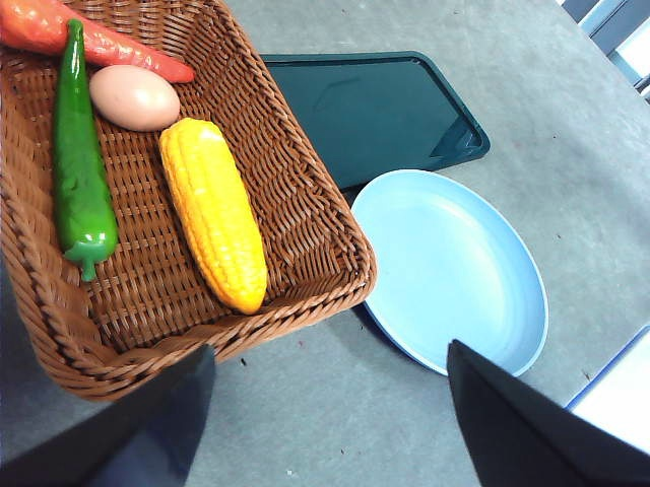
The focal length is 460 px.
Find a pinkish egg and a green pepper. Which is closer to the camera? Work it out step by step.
Pinkish egg: at (133, 97), depth ≈ 31.5 cm
Green pepper: at (78, 174), depth ≈ 27.8 cm
Compare the depths: 27.8 < 31.5
Closer to the camera: green pepper
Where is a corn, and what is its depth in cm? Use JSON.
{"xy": [213, 213], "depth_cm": 28.4}
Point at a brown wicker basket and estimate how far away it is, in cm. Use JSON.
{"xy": [305, 174], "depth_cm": 33.5}
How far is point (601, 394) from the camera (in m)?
0.425
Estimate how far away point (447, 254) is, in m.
0.432
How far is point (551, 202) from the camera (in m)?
0.555
